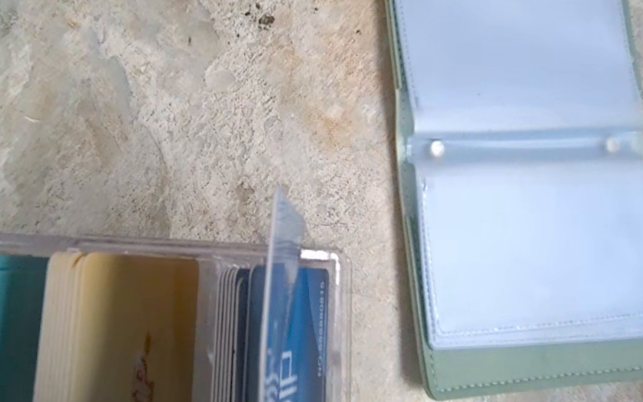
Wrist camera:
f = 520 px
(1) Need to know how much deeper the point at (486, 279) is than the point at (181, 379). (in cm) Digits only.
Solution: 4.7
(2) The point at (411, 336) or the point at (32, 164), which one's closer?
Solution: point at (32, 164)
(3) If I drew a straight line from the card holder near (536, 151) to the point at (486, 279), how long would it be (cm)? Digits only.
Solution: 5.0
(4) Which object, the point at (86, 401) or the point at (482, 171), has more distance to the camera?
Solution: point at (482, 171)
